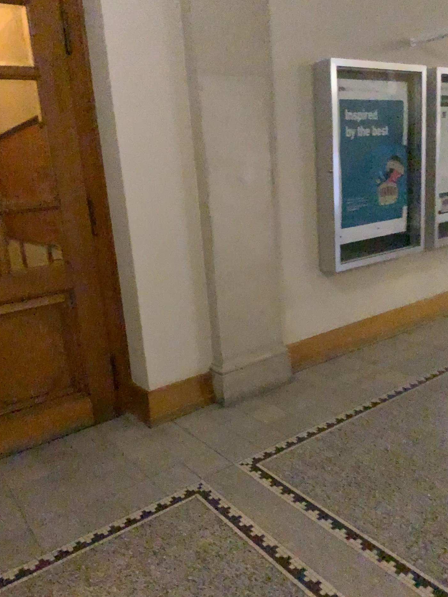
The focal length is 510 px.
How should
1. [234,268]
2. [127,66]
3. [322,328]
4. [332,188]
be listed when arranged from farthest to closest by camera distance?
1. [322,328]
2. [332,188]
3. [234,268]
4. [127,66]

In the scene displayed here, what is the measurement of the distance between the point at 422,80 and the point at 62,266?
3249mm

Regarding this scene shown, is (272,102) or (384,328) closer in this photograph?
(272,102)

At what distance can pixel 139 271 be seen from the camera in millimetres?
3018

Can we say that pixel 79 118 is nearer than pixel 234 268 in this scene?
Yes

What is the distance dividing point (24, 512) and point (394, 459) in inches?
72.8

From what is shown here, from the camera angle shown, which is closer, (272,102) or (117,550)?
(117,550)

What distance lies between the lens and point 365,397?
3314 millimetres

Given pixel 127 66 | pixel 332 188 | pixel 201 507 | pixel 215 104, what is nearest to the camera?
pixel 201 507

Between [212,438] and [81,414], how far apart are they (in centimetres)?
87

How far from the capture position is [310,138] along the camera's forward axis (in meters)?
3.64

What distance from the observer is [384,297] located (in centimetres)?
440

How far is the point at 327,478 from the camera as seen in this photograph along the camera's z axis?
8.19 ft

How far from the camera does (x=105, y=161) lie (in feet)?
9.78

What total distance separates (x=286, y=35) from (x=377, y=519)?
2.98m

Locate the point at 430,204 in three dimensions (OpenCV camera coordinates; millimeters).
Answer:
(1797, -818, 4398)

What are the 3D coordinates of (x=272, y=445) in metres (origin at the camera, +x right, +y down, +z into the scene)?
(0.27, 0.82, 2.84)

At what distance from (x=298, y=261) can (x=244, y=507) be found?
192 centimetres

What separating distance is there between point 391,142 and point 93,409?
10.00 feet

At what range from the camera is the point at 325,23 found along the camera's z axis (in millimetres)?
3563

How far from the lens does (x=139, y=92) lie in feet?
9.31

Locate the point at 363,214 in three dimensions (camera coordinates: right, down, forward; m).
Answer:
(1.10, -0.67, 3.99)

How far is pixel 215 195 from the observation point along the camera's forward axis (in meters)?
3.11
